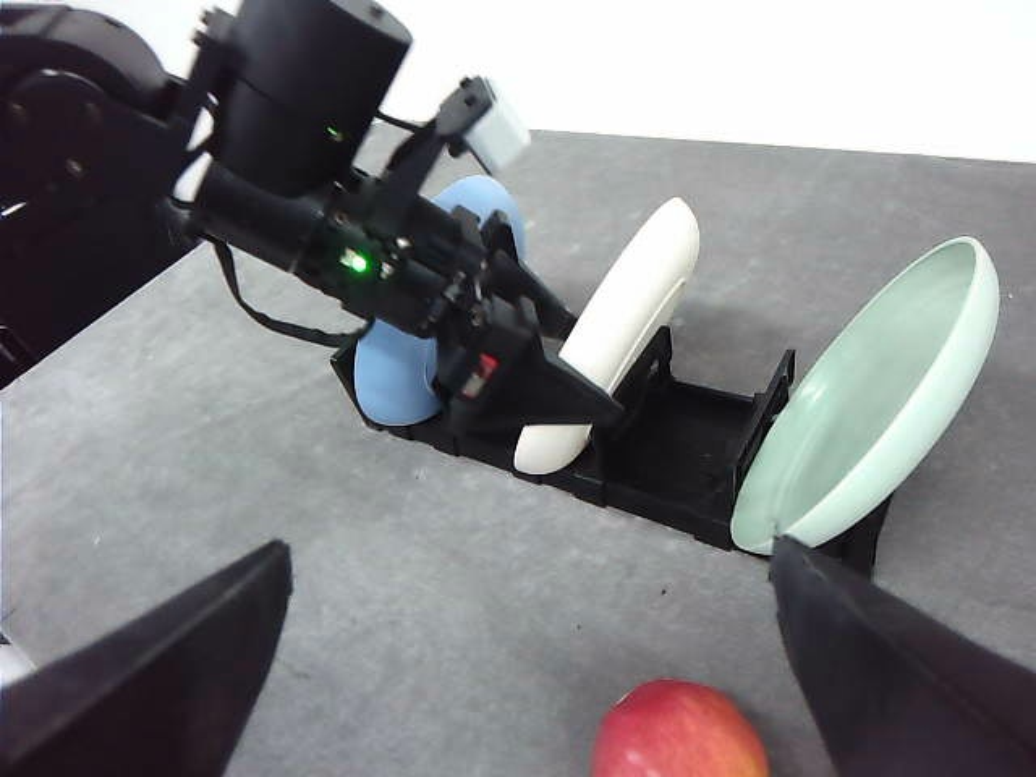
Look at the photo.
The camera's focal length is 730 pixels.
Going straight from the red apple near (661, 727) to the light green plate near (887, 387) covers 23 centimetres.
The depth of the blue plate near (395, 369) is 49 centimetres.
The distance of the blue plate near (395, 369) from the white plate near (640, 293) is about 18 centimetres.
